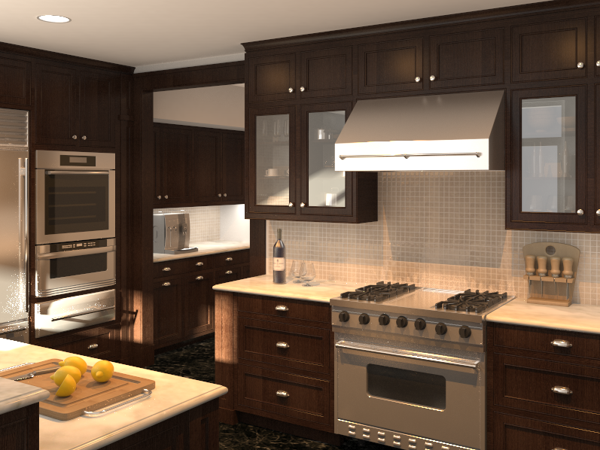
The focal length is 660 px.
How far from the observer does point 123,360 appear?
5.72m

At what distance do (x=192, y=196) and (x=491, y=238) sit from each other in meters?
3.52

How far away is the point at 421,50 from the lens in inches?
156

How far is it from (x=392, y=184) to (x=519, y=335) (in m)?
1.38

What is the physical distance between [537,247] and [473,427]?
109 cm

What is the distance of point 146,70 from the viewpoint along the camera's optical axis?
220 inches

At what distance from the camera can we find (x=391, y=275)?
4485 millimetres

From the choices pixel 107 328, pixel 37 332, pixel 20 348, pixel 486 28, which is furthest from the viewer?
pixel 107 328

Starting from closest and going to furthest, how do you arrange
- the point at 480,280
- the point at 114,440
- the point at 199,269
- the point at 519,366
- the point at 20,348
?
the point at 114,440 → the point at 20,348 → the point at 519,366 → the point at 480,280 → the point at 199,269

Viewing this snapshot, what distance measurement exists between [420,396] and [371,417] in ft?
1.11

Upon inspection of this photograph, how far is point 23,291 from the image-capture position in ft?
16.0

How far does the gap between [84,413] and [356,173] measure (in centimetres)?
259

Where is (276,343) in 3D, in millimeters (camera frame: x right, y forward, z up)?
(-149, 4291, -750)

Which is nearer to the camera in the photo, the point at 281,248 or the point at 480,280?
the point at 480,280

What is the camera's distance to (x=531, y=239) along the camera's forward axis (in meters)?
3.98

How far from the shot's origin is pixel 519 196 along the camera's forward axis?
3.71 metres

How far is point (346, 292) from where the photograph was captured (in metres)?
4.04

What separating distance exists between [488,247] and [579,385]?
1045 millimetres

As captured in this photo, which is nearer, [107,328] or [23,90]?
[23,90]

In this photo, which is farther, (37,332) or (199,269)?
(199,269)

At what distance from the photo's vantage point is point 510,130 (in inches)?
146

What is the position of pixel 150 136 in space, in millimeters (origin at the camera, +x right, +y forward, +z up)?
(-1299, 5746, 772)

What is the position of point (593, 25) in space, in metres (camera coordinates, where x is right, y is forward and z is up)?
(1.55, 3.44, 1.05)
